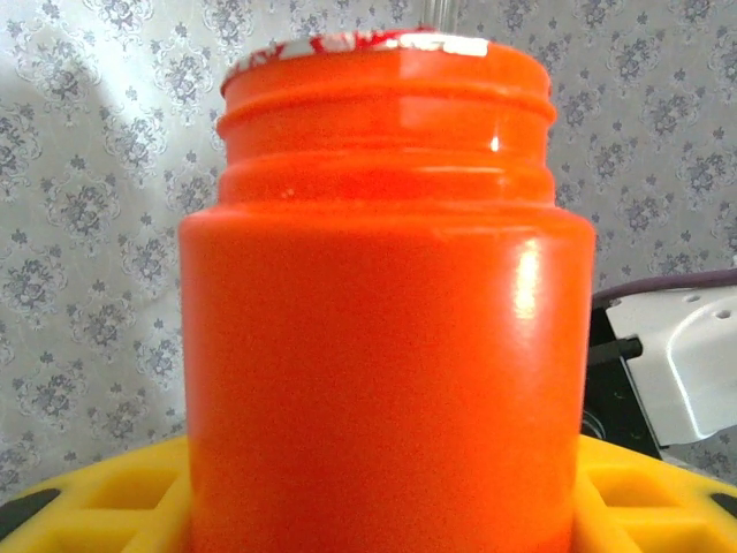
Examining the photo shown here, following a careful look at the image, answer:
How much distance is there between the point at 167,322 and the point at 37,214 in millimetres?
184

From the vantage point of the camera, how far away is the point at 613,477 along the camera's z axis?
0.066 metres

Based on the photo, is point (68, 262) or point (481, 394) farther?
point (68, 262)

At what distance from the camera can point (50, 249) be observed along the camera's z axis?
17.36 inches

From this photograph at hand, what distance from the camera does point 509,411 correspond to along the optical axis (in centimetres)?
5.0

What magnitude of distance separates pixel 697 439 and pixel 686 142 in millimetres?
512

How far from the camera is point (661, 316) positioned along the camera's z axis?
0.212 metres

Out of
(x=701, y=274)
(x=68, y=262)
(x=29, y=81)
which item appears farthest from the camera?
(x=68, y=262)

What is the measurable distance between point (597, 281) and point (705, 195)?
178 mm

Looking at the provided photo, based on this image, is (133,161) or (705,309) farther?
(133,161)

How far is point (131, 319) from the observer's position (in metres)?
0.520

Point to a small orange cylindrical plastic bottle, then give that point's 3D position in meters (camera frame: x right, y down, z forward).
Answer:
(380, 322), at (0.001, 0.005, 0.046)

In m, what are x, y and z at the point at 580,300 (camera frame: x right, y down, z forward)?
(0.025, 0.003, 0.055)

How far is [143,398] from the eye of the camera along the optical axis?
21.88 inches

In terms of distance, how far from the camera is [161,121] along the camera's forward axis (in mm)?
486

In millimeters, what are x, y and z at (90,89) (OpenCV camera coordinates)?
(-273, -181, 430)

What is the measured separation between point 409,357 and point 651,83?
27.30 inches

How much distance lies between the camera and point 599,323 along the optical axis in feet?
0.769
